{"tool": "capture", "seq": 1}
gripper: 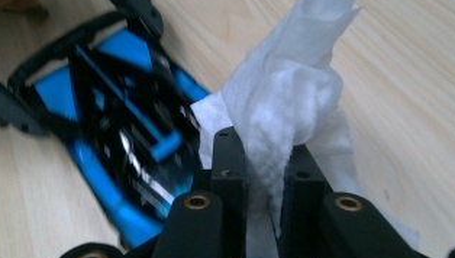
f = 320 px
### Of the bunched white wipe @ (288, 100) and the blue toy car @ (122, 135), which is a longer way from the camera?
blue toy car

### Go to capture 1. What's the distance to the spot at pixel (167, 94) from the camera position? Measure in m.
0.139

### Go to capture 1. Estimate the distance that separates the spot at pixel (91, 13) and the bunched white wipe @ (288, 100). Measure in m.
0.183

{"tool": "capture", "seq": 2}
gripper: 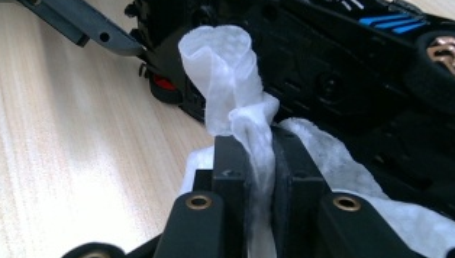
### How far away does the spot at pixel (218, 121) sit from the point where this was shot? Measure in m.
0.099

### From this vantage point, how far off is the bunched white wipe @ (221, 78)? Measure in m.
0.090

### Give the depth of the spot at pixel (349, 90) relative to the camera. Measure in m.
0.097

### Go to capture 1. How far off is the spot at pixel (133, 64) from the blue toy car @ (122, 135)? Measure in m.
0.036

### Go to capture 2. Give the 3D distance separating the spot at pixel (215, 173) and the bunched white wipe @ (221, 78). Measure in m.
0.029

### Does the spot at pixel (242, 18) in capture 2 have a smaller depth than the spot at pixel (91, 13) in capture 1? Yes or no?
Yes

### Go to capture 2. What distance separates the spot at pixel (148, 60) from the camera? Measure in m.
0.141

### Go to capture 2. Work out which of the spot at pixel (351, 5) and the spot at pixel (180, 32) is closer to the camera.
spot at pixel (351, 5)

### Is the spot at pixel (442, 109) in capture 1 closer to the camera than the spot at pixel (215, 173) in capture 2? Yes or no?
No

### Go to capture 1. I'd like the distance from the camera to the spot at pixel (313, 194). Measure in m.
0.071

